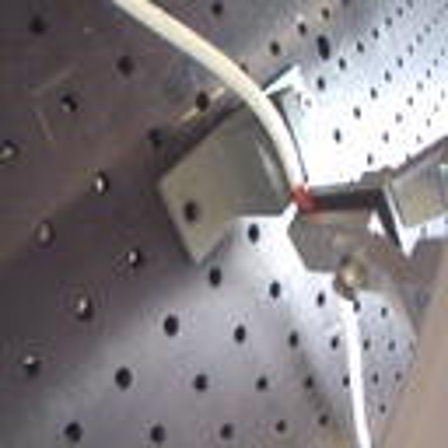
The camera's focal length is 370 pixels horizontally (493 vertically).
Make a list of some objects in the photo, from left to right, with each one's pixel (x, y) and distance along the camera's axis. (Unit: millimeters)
white cable: [176, 33], 118 mm
metal bracket: [236, 173], 143 mm

